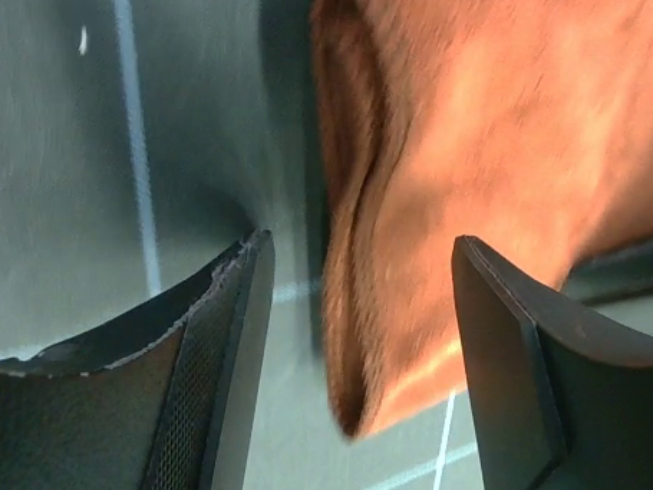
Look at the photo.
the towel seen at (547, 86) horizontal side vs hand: right
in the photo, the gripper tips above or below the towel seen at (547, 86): below
